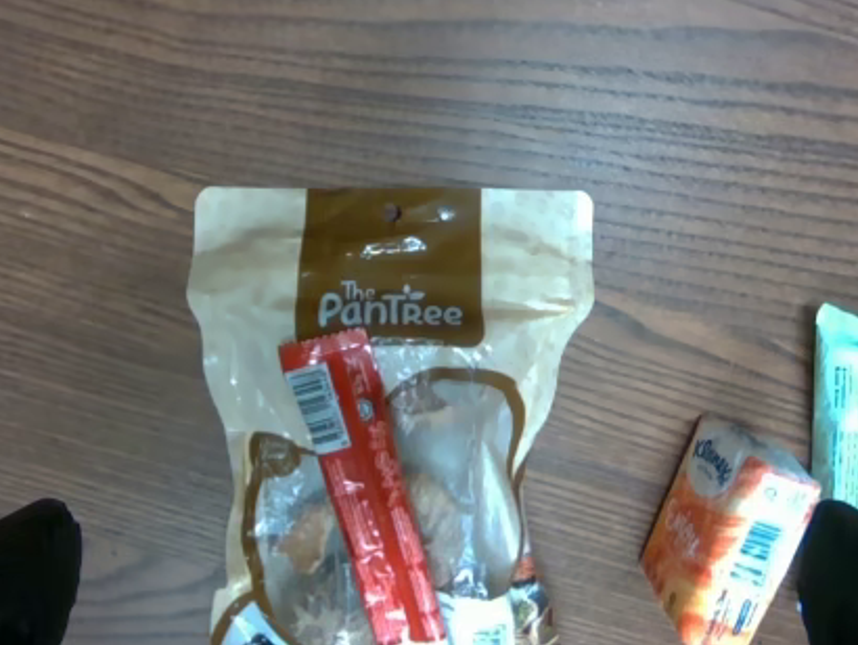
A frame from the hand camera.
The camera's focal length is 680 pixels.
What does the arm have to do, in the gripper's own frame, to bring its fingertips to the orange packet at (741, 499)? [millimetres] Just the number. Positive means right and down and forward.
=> 112, 98, 114
